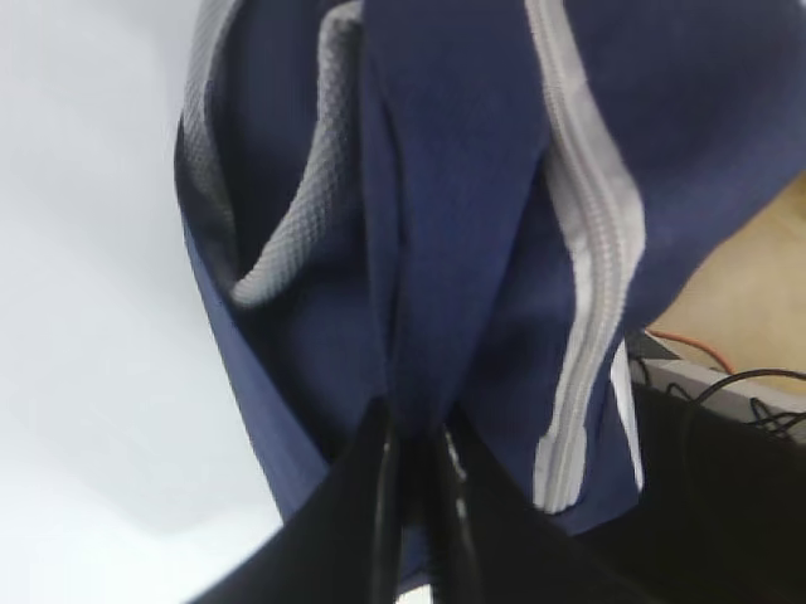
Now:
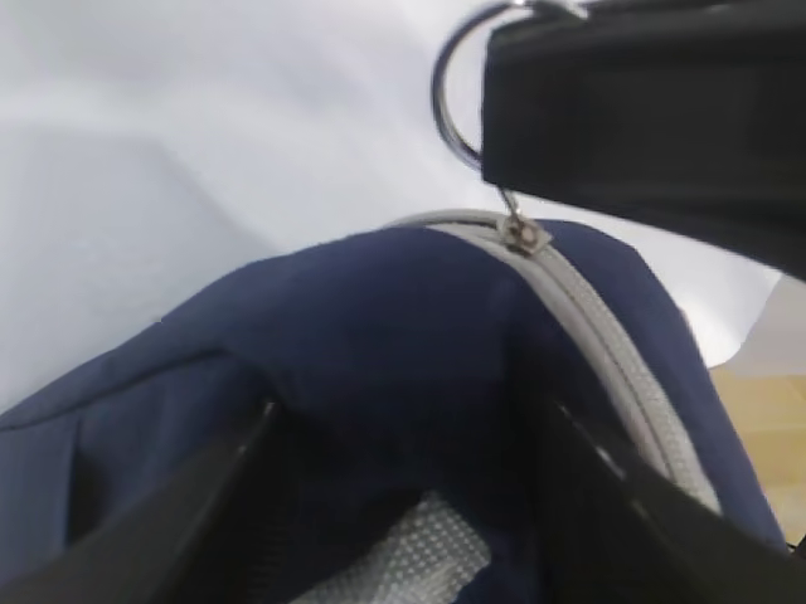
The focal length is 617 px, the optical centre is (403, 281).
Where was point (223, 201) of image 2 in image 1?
out of view
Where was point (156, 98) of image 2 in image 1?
out of view
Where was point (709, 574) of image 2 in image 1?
on the gripper
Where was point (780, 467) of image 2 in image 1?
out of view
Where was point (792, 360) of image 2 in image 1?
out of view
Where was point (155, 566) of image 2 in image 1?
on the gripper
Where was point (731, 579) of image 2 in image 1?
on the gripper
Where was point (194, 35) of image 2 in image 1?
out of view
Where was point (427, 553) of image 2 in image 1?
out of view
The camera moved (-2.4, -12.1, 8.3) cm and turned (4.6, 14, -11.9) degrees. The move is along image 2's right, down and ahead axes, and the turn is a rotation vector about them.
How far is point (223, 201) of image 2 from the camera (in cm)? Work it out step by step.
Match in image 1: out of view, so can't triangulate
Estimated depth ≈ 28.1 cm
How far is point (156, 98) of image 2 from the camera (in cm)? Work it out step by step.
Match in image 1: out of view, so can't triangulate
Estimated depth ≈ 27.7 cm
